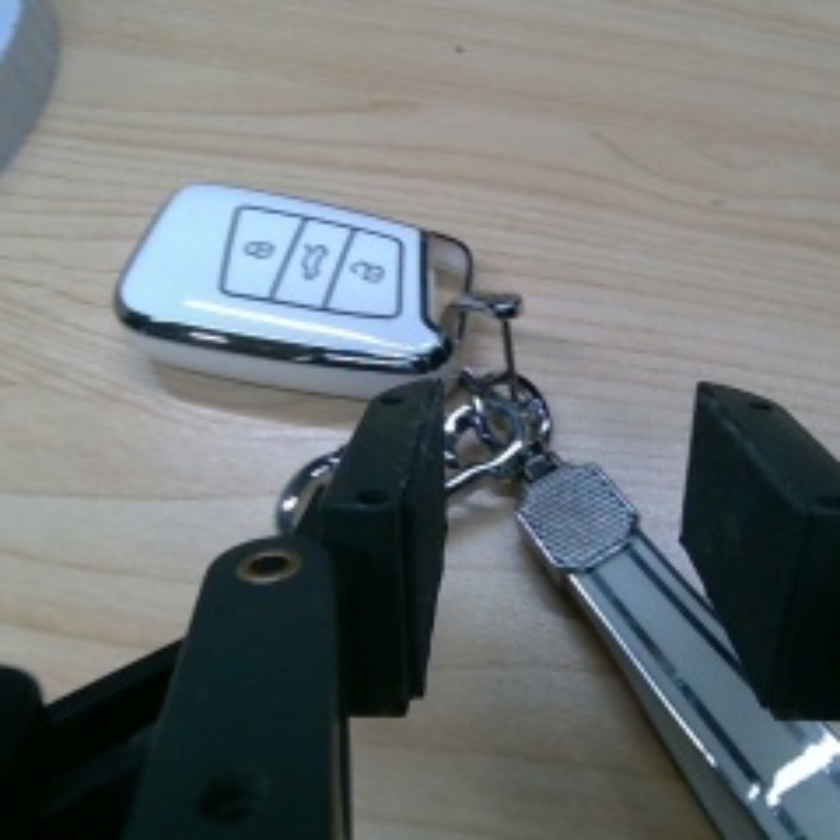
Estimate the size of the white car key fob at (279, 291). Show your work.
True size ≈ 6.5 cm
Edge pixels: (130, 261), (463, 328)
Apparent size = sqrt((463 - 130)^2 + (328 - 261)^2) = 340 px
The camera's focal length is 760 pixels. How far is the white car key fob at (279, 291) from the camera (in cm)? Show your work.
Distance = focal length * true size / apparent size = 760 * 6.5 / 340 = 14.5 cm
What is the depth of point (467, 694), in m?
0.12
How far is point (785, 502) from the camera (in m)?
0.07
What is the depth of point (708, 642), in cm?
11.2
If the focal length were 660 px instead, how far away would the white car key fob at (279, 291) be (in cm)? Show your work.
Distance = focal length * true size / apparent size = 660 * 6.5 / 340 = 12.6 cm
